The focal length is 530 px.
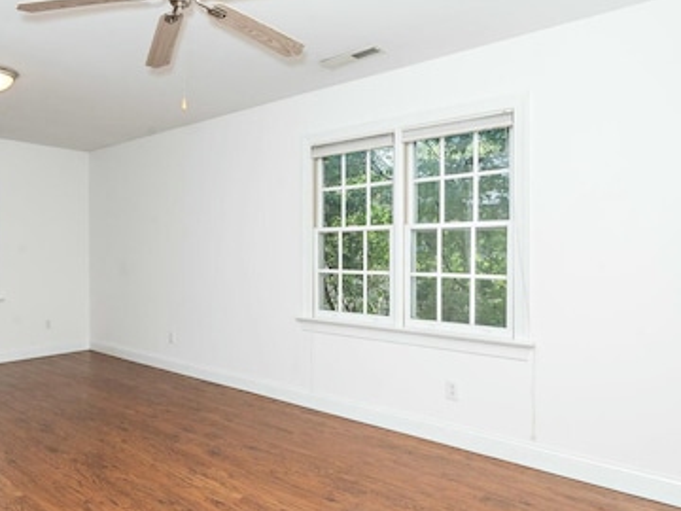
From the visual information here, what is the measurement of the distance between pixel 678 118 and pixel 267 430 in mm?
3067

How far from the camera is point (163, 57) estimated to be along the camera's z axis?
267cm

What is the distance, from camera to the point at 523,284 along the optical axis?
3.47m

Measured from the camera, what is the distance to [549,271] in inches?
134

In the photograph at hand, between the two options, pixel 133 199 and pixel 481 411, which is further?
pixel 133 199

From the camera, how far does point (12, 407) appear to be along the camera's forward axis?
13.0 feet

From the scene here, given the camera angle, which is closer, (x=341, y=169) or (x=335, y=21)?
(x=335, y=21)

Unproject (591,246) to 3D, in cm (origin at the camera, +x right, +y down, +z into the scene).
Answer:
(138, -4, 327)

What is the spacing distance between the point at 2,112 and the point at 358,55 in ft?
11.2

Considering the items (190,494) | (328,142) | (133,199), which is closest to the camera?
(190,494)

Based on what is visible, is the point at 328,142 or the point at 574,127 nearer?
the point at 574,127

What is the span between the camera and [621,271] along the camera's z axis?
10.4ft

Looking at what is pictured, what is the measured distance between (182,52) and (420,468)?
305cm

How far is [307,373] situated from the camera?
4427 mm

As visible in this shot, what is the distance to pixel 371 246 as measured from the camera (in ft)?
13.9

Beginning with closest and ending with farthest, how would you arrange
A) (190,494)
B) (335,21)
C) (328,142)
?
(190,494)
(335,21)
(328,142)

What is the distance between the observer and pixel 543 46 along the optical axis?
344 centimetres

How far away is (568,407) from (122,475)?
264 centimetres

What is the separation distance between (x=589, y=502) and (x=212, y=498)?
77.5 inches

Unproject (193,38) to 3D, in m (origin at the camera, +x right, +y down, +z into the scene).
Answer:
(-0.93, -1.34, 3.24)

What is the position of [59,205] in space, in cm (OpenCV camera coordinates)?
(-358, -64, 623)

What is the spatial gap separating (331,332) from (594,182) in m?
2.08

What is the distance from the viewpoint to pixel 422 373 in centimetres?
383
